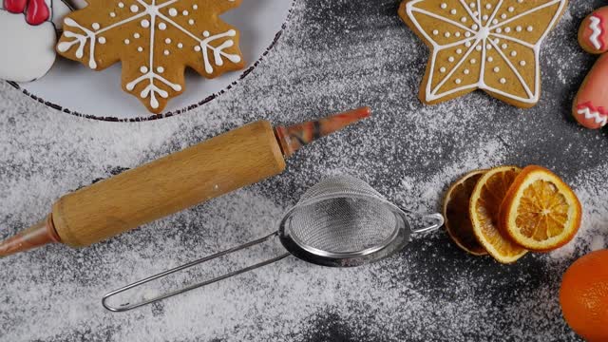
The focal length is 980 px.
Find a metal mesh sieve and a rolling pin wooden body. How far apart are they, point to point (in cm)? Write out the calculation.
Metal mesh sieve: at (321, 233), depth ≈ 60.6 cm
Rolling pin wooden body: at (169, 185), depth ≈ 56.8 cm
Gap across the image ≈ 9.4 cm
Depth gap = 60.6 − 56.8 = 3.8 cm
Distance = √(gap across the image² + depth gap²) = √(9.4² + 3.8²) = 10.1 cm
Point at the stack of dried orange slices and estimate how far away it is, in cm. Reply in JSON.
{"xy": [511, 212], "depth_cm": 58.5}
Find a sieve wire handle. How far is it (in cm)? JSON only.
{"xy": [187, 266], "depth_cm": 59.0}
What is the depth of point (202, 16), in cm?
56.4
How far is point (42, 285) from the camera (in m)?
0.614
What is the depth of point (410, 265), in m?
0.628
